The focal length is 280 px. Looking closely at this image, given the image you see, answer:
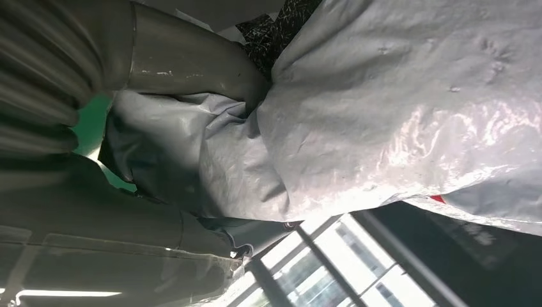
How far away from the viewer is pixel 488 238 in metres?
0.303

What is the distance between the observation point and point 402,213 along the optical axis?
0.341 meters

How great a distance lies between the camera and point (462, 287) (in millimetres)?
296

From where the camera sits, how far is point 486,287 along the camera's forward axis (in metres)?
0.289

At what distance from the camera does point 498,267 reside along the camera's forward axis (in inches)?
11.46

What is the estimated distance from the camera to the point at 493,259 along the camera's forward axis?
295mm

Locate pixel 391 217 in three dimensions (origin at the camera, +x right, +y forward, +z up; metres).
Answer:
(0.152, 0.344, -0.075)

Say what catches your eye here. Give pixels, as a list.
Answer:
- crumpled bag (383, 109)

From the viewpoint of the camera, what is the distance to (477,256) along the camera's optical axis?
0.987 ft

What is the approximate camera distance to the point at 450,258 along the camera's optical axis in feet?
1.011
